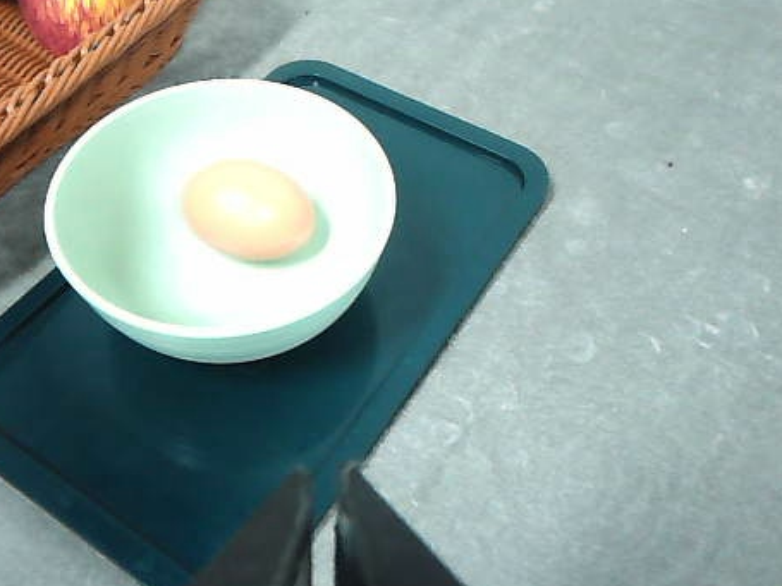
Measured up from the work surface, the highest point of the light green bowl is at 6.2 cm.
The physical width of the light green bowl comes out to 13.1 cm.
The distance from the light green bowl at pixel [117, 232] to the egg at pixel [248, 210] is 5.6 cm.
